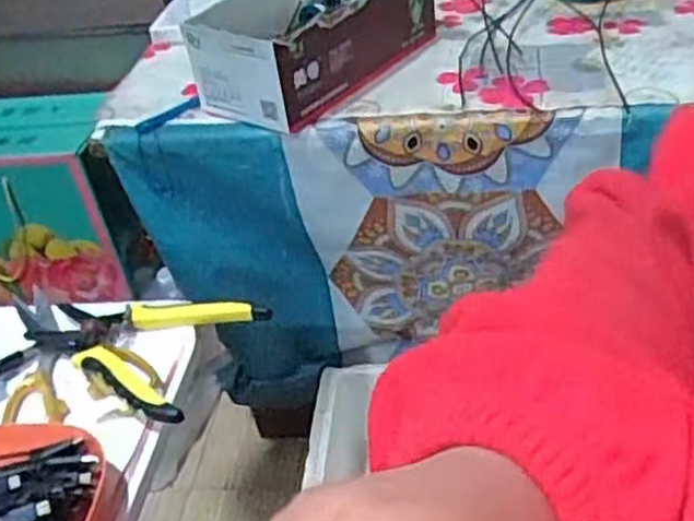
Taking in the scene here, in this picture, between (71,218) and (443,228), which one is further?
(71,218)

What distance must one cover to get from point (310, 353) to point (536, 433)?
29.76 inches

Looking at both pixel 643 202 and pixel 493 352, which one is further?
pixel 643 202

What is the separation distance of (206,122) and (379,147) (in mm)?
177

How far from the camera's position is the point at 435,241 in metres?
0.830

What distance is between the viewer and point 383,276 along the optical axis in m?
0.891

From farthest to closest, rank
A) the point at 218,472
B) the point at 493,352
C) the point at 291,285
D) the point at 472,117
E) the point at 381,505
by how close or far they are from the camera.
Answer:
the point at 218,472, the point at 291,285, the point at 472,117, the point at 493,352, the point at 381,505

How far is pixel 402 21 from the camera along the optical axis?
826 mm

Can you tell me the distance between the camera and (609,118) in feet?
2.327

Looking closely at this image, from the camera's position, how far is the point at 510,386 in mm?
260

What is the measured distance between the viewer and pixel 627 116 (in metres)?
0.705

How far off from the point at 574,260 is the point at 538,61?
0.479 meters

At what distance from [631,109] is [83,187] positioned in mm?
627

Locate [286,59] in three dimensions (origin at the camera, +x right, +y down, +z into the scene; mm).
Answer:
(-53, -181, 709)

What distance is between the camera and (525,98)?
751 millimetres

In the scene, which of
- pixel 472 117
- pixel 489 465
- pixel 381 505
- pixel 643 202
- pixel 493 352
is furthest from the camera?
pixel 472 117

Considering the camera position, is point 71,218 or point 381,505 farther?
point 71,218

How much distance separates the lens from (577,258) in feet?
1.182

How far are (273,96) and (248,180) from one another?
109mm

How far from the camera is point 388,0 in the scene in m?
0.798

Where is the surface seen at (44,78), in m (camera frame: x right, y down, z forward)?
(-0.405, -0.246, 1.084)

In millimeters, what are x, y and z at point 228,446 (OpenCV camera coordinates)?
(-168, 266, 1160)

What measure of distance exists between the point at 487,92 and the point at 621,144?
13.7 cm
